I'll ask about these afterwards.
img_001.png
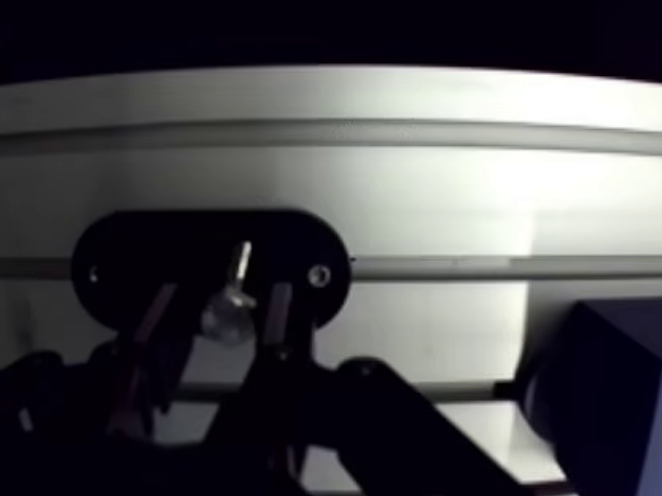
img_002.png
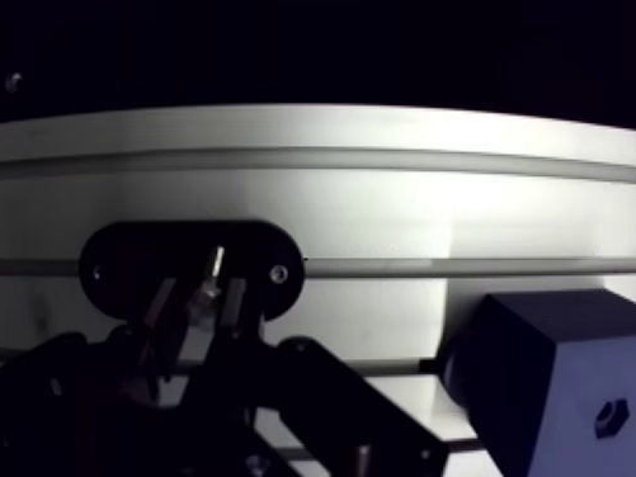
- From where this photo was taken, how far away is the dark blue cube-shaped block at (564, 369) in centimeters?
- about 15.9 centimetres
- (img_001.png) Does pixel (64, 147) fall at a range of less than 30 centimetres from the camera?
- yes
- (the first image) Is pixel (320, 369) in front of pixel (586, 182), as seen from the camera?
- yes
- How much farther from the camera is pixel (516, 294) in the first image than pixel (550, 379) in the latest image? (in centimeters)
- 6.4 centimetres
